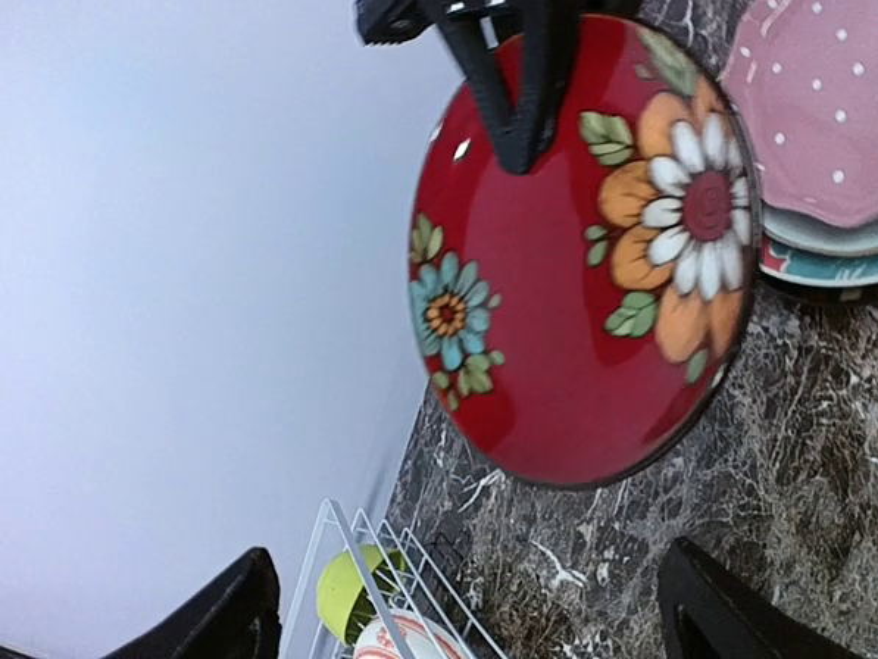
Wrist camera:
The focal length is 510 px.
In the wrist view, how should the gripper be shifted to sit in line with the rack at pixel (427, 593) in inches? Count left and down as positive. -> 1, 14
my fingertips and the pink plate at pixel (831, 77): how far apart in inches? -> 11
Are the gripper fingertips closer than 2.5 inches to the red plate at pixel (580, 290)? -> No
By how much should the gripper move forward to bring its tips level with the rack in inches? -> 9
